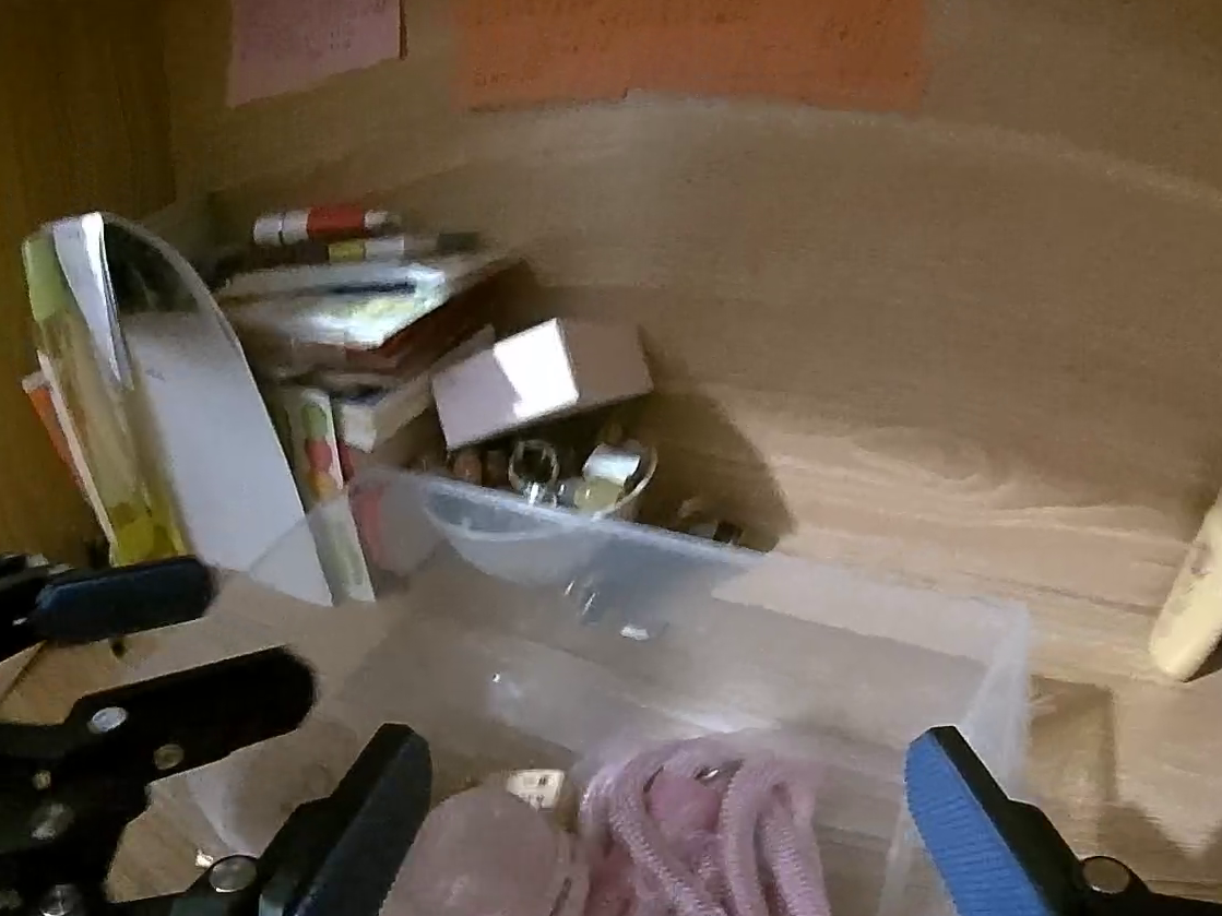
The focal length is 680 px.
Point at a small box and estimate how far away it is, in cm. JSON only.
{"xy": [557, 368], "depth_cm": 24.8}
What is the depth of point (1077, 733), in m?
0.237
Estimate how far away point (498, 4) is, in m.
0.220
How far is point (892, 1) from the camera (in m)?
0.177
